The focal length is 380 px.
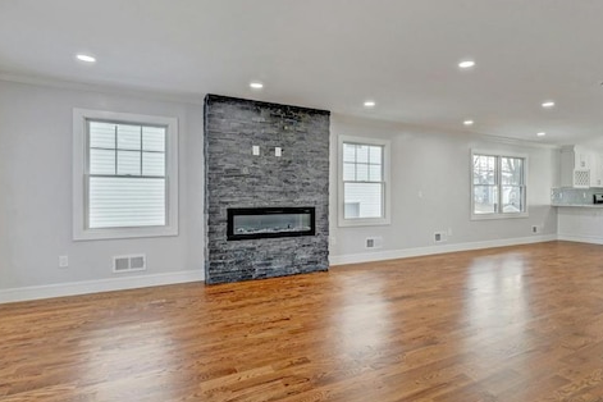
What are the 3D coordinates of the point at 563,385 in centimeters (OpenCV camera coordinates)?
(163, 115, 216)

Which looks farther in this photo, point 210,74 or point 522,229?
point 522,229

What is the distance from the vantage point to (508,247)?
7.99 m

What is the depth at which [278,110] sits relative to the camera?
5714 mm

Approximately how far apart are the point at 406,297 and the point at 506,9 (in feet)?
10.0

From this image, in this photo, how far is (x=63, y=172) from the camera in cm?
488

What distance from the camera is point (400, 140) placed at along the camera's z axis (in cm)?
702

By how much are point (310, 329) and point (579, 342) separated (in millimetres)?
2221

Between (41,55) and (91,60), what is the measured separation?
16.5 inches

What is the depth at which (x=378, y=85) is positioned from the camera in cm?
455

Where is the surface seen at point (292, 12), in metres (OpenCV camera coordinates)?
(-0.05, -1.40, 2.81)

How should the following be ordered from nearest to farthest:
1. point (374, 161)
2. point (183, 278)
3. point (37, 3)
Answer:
point (37, 3)
point (183, 278)
point (374, 161)

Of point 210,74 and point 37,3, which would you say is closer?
point 37,3

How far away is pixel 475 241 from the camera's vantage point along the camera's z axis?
25.9ft

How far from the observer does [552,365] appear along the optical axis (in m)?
2.43

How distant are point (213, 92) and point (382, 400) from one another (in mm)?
4293

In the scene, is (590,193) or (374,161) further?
(590,193)

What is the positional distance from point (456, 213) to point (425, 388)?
604cm

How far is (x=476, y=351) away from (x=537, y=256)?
515cm

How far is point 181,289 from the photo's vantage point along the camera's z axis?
5010 millimetres

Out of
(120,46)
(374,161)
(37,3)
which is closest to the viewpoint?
(37,3)

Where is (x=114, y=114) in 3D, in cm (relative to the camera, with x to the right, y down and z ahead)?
(-232, -110, 507)

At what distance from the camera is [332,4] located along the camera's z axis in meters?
2.66
